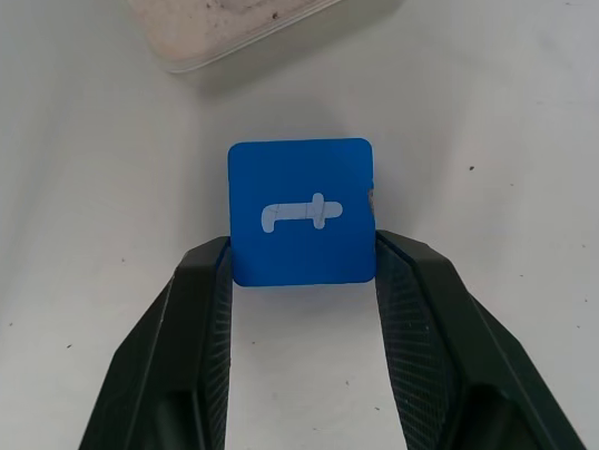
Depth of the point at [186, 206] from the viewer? 109 millimetres
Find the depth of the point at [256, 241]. 93 millimetres
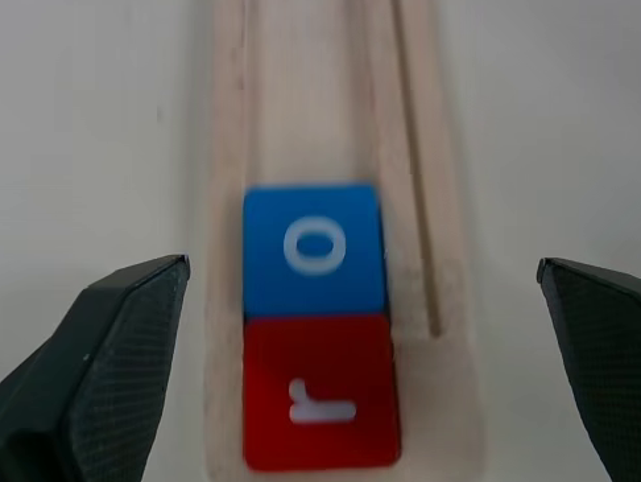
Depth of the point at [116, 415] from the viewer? 68 millimetres
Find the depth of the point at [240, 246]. 127 millimetres
